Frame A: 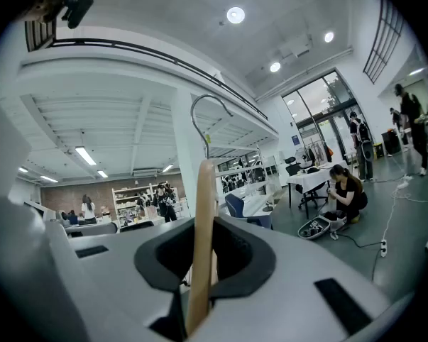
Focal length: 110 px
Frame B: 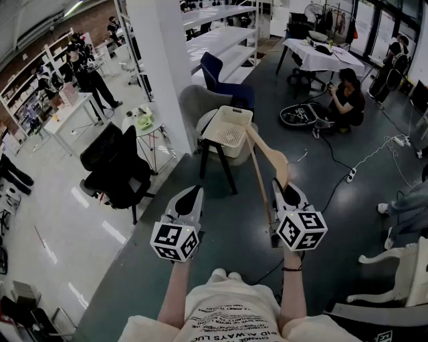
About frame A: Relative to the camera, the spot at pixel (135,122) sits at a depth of 1.83 metres.
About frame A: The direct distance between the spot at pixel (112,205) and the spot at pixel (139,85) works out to 5.36 metres.
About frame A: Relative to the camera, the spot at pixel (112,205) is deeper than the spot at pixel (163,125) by 1.42 metres.
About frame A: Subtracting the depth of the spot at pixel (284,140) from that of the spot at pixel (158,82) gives -3.59 metres.
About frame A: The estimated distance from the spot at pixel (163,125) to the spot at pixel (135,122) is 0.66 metres.
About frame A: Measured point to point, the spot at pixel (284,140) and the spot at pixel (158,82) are 5.50 metres apart.
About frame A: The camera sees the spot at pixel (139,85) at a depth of 0.94 metres.
